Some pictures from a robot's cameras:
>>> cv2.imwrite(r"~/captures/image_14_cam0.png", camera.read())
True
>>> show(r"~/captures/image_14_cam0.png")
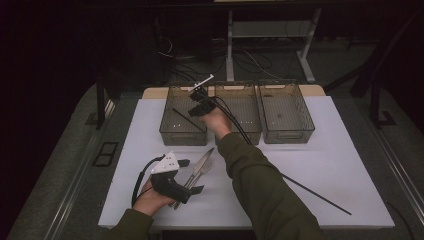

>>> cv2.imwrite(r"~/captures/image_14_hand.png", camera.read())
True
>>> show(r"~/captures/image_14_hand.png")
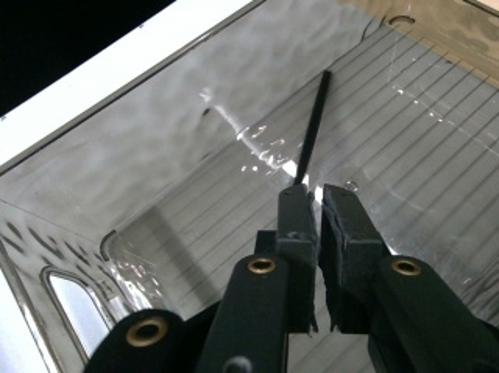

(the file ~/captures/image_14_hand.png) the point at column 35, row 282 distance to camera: 12.7 cm
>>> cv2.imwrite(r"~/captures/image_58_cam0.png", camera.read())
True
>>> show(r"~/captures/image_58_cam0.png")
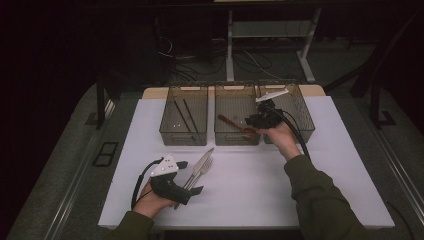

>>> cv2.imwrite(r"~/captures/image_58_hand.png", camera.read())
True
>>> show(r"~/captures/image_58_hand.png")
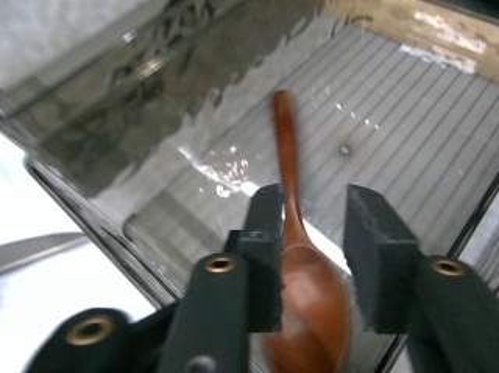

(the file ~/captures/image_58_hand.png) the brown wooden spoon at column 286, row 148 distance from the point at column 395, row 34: 14.1 cm
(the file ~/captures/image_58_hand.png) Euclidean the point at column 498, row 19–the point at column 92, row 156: 25.8 cm
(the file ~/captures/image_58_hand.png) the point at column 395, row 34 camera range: 25.8 cm
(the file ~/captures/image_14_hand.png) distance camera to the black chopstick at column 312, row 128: 20.7 cm
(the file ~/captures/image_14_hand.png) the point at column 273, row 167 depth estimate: 20.2 cm
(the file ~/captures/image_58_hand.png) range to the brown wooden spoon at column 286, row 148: 21.2 cm
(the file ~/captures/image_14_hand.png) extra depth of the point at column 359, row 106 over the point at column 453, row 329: 15.7 cm
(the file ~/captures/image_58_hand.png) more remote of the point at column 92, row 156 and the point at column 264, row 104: The point at column 264, row 104
